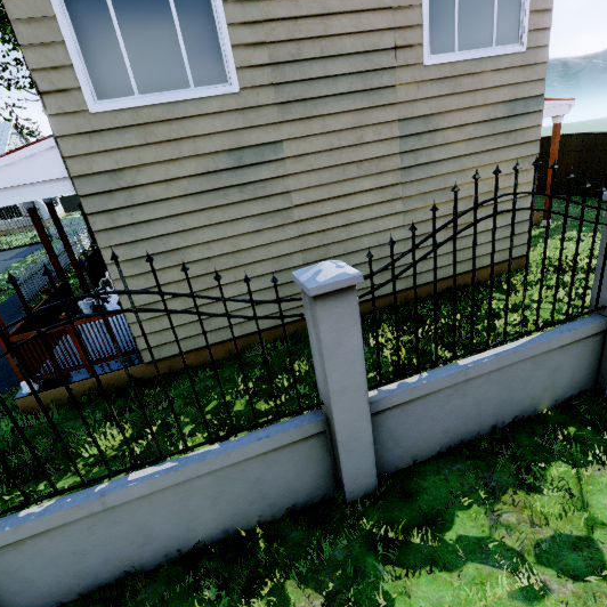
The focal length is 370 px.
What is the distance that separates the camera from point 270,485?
3375mm

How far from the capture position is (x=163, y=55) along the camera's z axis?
484 centimetres

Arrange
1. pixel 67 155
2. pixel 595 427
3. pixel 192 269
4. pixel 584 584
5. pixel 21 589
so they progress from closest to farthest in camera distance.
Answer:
pixel 584 584 → pixel 21 589 → pixel 595 427 → pixel 67 155 → pixel 192 269

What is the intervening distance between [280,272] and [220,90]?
2.82 metres

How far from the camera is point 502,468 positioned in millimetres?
3678

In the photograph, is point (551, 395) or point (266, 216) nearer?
point (551, 395)

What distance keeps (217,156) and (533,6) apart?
5784mm

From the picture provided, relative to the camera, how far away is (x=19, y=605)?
9.79ft

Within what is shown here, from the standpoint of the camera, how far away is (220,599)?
9.74ft

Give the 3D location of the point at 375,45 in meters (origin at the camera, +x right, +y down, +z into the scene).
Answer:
(1.09, -3.90, 5.54)

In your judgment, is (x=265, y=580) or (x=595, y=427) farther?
(x=595, y=427)

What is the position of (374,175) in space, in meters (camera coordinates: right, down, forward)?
(1.21, -2.19, 6.25)

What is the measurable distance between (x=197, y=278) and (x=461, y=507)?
467cm

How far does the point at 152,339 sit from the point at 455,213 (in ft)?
16.4

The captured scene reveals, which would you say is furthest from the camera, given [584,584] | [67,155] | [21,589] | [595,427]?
[67,155]

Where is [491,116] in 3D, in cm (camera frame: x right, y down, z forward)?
(332, -330, 653)

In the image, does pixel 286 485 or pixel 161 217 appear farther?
pixel 161 217

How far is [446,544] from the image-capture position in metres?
3.10

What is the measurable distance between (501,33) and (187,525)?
8.30 metres

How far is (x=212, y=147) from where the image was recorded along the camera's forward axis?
533 centimetres

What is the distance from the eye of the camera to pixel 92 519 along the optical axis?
292 centimetres

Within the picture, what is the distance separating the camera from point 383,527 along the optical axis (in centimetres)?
326

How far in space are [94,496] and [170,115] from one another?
4.67m
